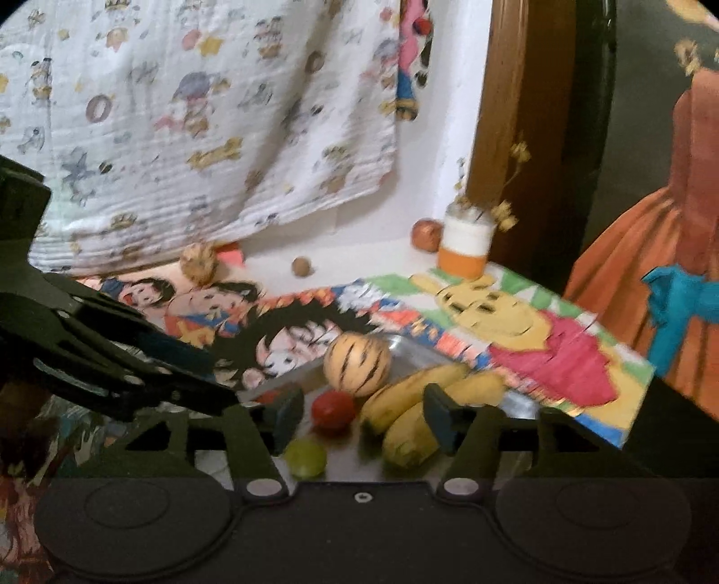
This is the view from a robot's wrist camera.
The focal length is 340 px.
- Hey, how wide's the reddish fruit at (333, 410)? Give it in millimetres. Tell me briefly.
- About 31 millimetres, judging by the image.
- Set the gripper width for the striped melon at (358, 361): how wide is it? Give it in millimetres. Tell me briefly.
- Something like 49 millimetres.
- How far off is the reddish fruit at (333, 410) from whoever took this picture? Give it in millimetres. Tell me briefly.
- 226 millimetres or so.
- Tell which is farther away: the small brown ball at (300, 266) or the metal tray at (353, 455). Answer in a sentence.
- It would be the small brown ball.
- What's the camera depth reading for the striped melon at (358, 361)? Give it in millimetres. Tell me briefly.
- About 241 millimetres.
